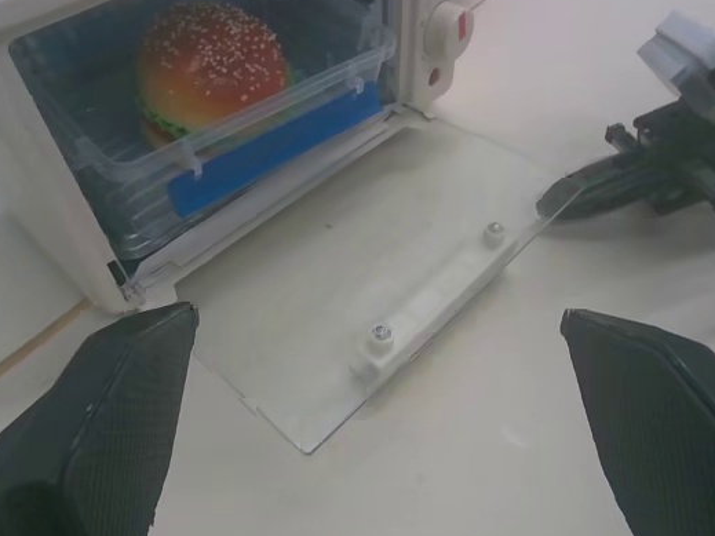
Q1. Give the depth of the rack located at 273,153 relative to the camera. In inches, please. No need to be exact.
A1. approximately 12 inches

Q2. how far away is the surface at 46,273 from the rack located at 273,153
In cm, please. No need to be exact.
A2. approximately 18 centimeters

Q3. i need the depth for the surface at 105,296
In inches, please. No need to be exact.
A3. approximately 11 inches

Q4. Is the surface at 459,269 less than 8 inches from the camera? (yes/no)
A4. no

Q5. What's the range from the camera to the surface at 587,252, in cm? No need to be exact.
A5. approximately 33 centimeters

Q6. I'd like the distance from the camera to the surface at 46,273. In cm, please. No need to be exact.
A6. approximately 35 centimeters

